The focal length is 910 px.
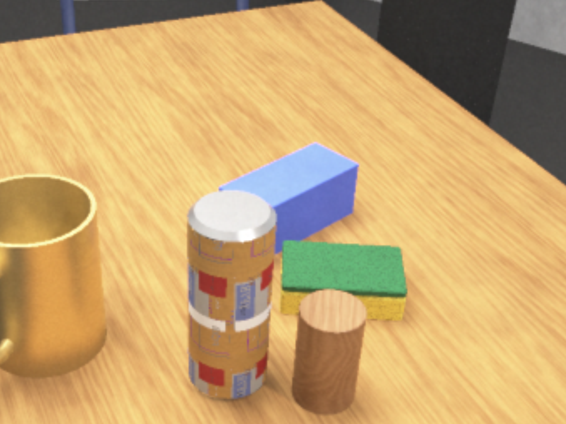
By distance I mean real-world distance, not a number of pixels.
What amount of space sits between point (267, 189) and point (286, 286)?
101 millimetres

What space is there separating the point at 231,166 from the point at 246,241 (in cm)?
33.5

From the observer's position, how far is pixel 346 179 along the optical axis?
2.495ft

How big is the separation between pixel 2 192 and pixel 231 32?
0.561m

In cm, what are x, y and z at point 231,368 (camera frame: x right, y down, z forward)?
(-3.3, 9.9, 57.0)

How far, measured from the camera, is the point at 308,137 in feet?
2.955

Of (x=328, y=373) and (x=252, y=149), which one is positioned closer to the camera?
(x=328, y=373)

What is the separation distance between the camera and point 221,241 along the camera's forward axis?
518 mm

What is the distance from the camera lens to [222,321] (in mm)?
549

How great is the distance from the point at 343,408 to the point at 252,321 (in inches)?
3.50

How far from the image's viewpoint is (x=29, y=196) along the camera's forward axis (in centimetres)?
61.4

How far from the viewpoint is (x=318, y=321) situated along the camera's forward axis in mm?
553

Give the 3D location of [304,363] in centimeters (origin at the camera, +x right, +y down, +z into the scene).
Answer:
(1.4, 9.5, 56.8)

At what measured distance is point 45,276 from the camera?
554 mm

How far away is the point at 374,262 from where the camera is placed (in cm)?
68.2
